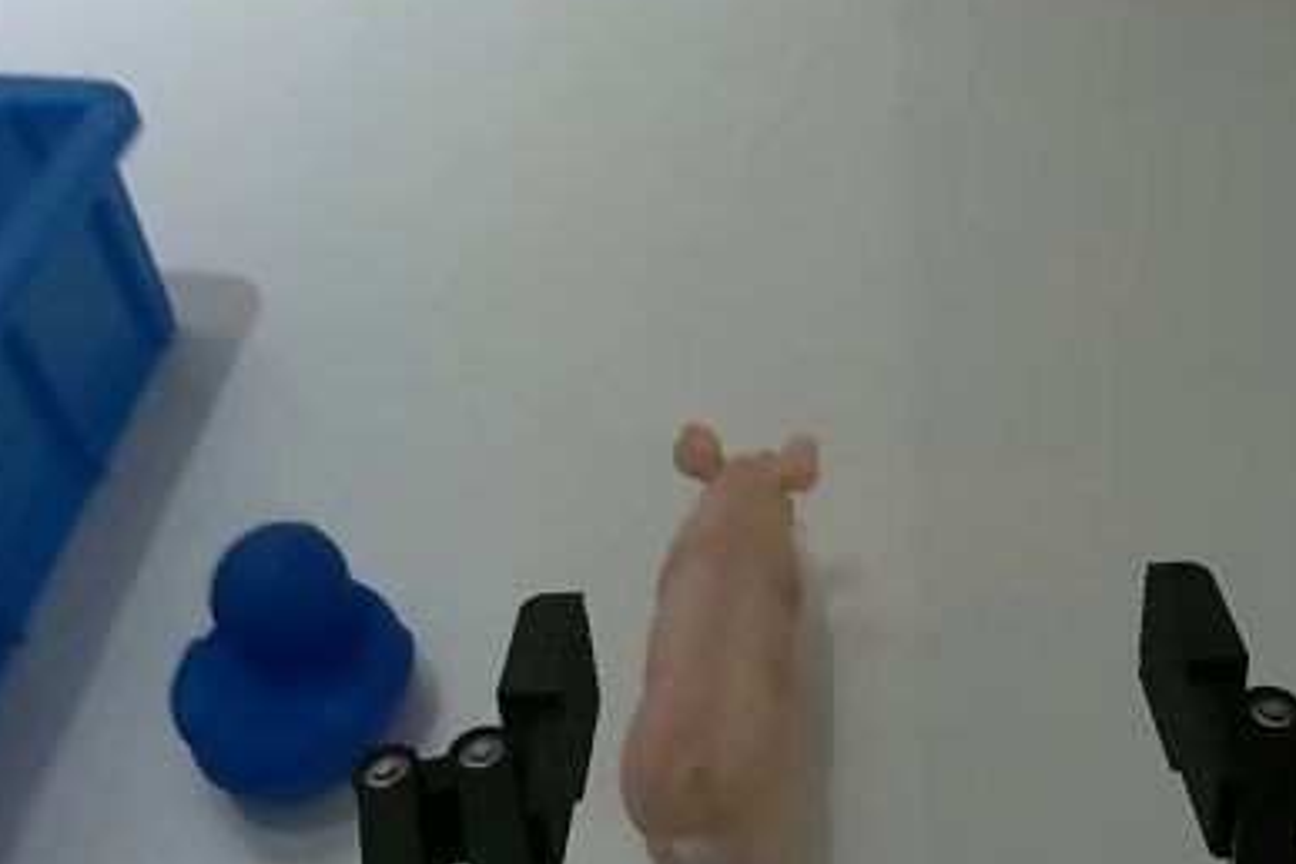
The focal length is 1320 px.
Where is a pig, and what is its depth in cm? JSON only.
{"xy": [718, 654], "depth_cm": 24.4}
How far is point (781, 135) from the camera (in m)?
0.449
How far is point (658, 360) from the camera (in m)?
0.367
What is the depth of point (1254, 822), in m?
0.141
